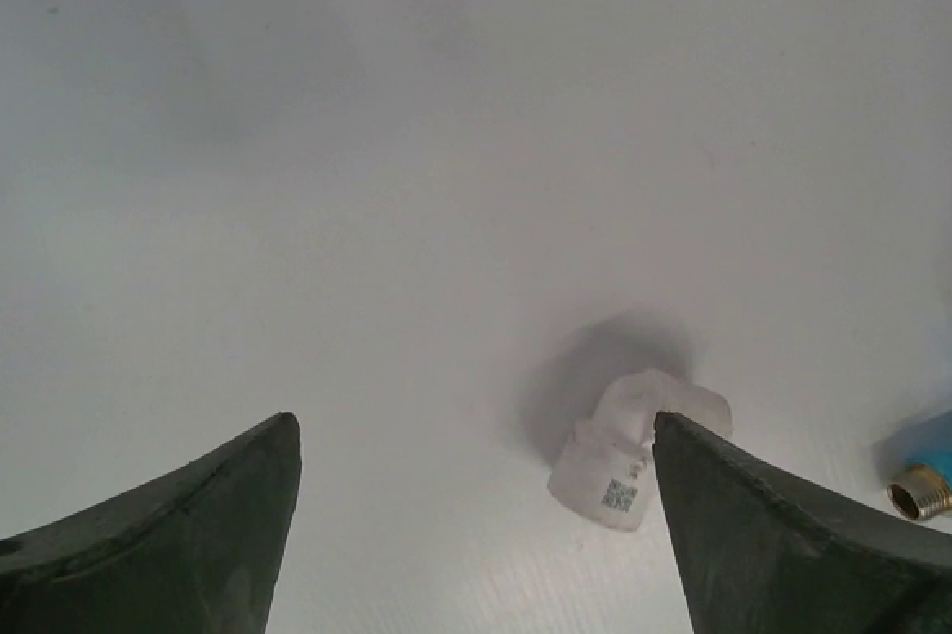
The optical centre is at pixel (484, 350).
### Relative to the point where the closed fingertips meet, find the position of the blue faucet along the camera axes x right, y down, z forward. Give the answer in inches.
(7.3, 1.4, 4.1)

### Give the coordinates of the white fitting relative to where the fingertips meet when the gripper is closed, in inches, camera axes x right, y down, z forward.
(1.7, 1.0, 2.9)

